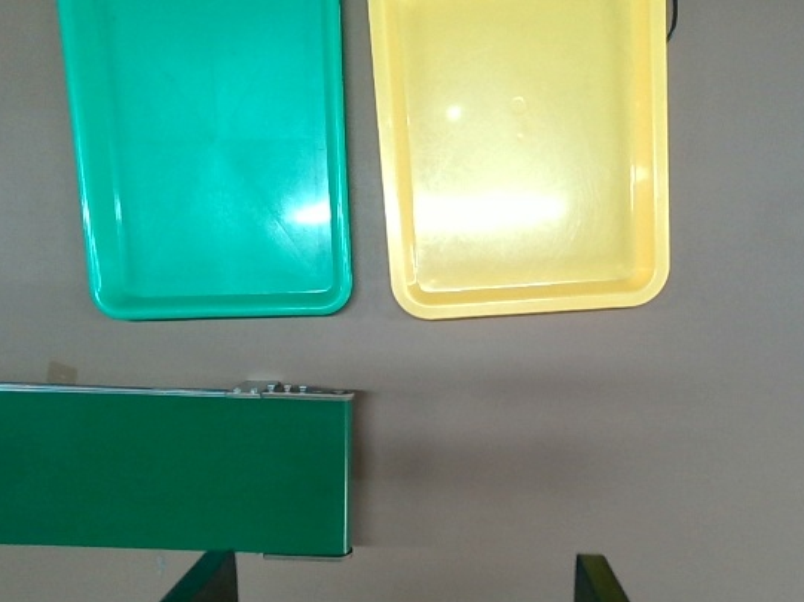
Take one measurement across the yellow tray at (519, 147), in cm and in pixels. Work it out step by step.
Physical size ≈ 26.7 cm
Edge pixels: (380, 160), (667, 158)
Size in the image = √((667 − 380)² + (160 − 158)²) = 287 px
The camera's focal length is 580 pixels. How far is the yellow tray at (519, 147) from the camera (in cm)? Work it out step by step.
Distance from the camera = focal length × physical size / size in the image = 580 × 26.7 / 287 = 54.0 cm
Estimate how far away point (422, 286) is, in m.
0.57
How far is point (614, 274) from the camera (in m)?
0.57
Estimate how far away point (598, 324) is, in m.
0.58
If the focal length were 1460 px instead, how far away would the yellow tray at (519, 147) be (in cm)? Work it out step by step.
Distance from the camera = focal length × physical size / size in the image = 1460 × 26.7 / 287 = 135.8 cm
